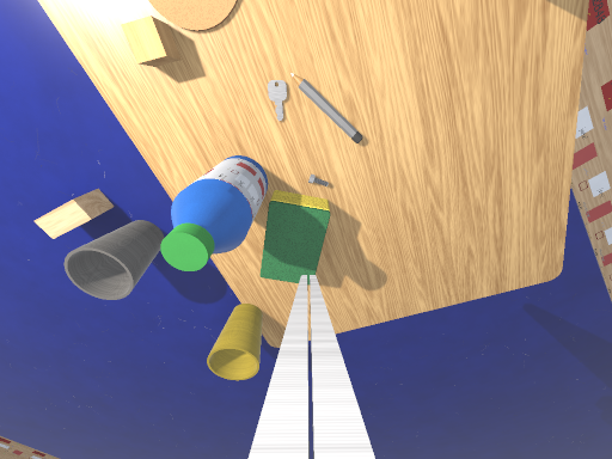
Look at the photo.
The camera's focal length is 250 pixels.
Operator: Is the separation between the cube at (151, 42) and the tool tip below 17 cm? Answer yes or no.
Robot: no
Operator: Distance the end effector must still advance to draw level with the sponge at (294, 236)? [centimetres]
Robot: 16.9 cm
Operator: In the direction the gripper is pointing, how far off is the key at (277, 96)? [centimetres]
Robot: 20.8 cm
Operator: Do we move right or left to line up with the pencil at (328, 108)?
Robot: right
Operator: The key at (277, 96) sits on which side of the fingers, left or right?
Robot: left
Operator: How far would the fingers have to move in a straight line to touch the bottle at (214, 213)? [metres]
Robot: 0.110 m
